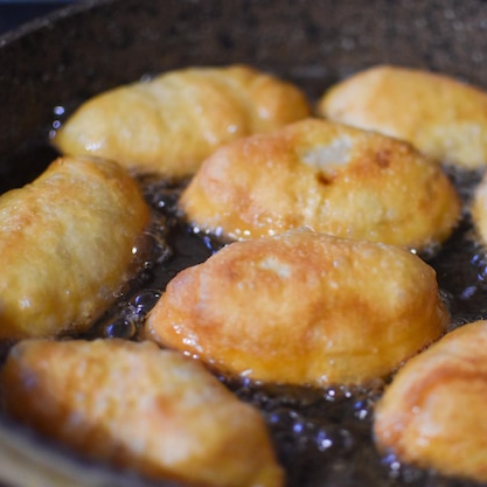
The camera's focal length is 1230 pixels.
The camera depth at the oval pastry located at (303, 310) is 42.1 cm.
Depth-wise, of the spot at (143, 124) and the spot at (362, 364), the nearer is the spot at (362, 364).
Seen from the camera, the spot at (228, 210) lies at a depth of 48.6 cm.
The distance from the camera to the spot at (124, 204) is 48.0 cm.
The actual distance between the oval pastry located at (303, 310) and the spot at (362, 364) is close to 2.9 cm.
The Euclidean distance from the spot at (143, 124) to the spot at (228, 210) measures 6.4 cm.
